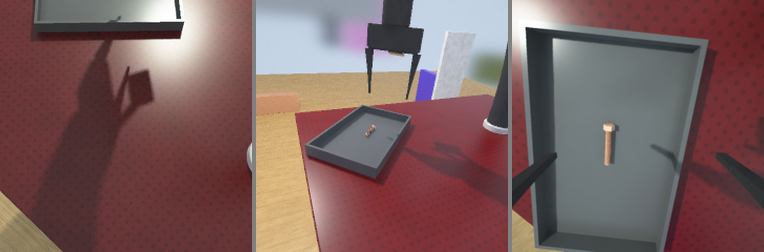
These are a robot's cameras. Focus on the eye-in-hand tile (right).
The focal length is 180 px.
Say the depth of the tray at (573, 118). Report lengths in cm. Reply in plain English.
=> From the lens, the tray at (573, 118) is about 22.5 centimeters away.
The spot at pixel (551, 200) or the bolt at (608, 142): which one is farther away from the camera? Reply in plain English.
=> Of the spot at pixel (551, 200) and the bolt at (608, 142), the one sitting further away is the spot at pixel (551, 200).
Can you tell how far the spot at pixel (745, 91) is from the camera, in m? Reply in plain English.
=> The depth of the spot at pixel (745, 91) is 0.221 meters.
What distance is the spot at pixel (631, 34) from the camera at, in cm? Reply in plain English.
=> Seen from the camera, the spot at pixel (631, 34) lies at a depth of 17.5 centimeters.
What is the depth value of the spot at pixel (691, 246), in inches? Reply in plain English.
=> The depth of the spot at pixel (691, 246) is 11.6 inches.
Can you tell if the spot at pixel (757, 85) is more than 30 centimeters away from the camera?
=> No.
